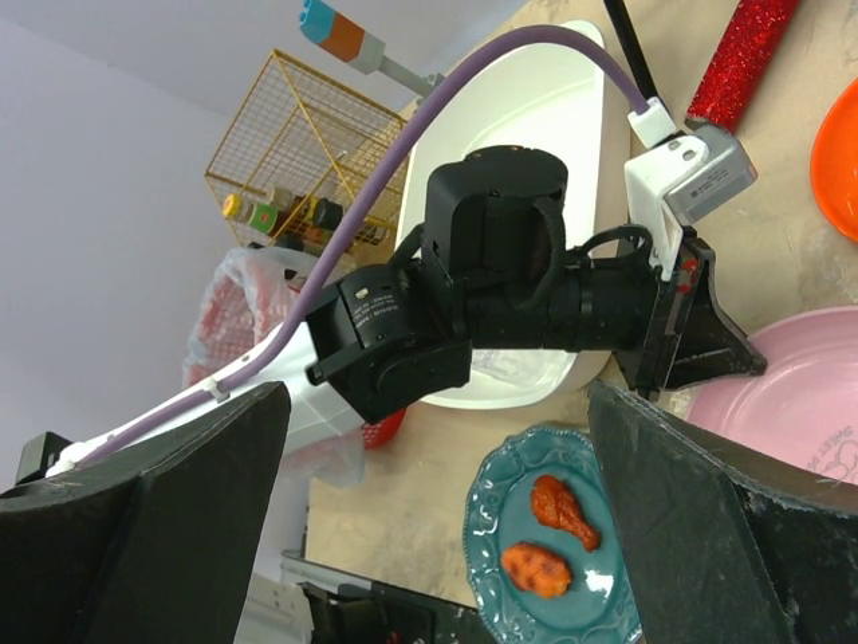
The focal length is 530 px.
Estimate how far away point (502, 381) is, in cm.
54.3
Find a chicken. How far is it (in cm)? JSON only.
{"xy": [555, 506], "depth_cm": 44.1}
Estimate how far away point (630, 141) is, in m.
0.463
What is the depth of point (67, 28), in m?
0.772
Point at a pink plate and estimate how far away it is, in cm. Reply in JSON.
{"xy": [794, 415], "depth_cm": 34.6}
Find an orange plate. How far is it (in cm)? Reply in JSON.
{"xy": [835, 148], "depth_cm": 34.8}
